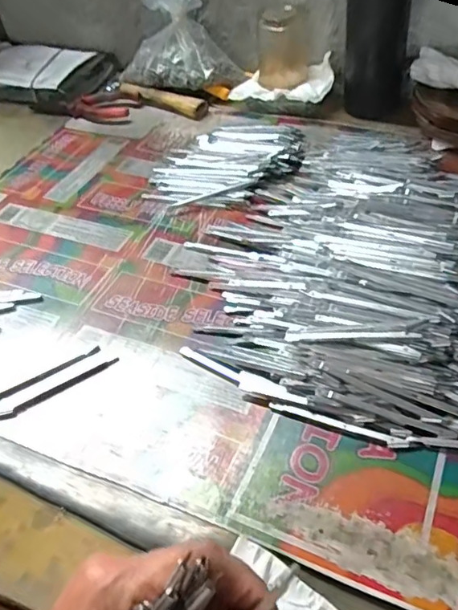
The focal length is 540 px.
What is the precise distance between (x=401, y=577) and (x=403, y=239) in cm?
22.6

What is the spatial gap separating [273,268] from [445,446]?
0.602 feet

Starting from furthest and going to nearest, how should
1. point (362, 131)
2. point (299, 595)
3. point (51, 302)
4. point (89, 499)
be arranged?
point (362, 131) → point (51, 302) → point (89, 499) → point (299, 595)

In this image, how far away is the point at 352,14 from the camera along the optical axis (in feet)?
1.81

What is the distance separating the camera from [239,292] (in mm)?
436

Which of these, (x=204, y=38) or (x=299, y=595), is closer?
(x=299, y=595)

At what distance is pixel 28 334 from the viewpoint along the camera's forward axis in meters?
0.43

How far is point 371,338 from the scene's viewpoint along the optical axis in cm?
36.4

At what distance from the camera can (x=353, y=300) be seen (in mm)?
381

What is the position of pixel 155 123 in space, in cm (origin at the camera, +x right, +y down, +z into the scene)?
(-8.8, -22.0, 65.0)

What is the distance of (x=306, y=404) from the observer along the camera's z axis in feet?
1.17

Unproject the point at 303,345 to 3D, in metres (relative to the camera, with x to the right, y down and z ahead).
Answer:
(0.052, 0.028, 0.373)

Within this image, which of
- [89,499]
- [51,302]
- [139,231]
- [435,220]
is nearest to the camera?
[89,499]

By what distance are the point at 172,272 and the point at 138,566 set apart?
0.955 ft

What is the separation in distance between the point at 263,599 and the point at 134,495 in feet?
0.44

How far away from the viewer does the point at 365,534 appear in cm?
30.1

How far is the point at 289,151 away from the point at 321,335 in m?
0.26

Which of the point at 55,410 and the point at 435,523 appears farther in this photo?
the point at 55,410

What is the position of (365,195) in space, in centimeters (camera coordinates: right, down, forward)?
(12.0, -9.6, 46.6)

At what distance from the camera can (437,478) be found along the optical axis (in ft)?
1.05

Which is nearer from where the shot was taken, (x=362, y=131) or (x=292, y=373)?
(x=292, y=373)

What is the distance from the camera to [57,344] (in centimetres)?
42.2
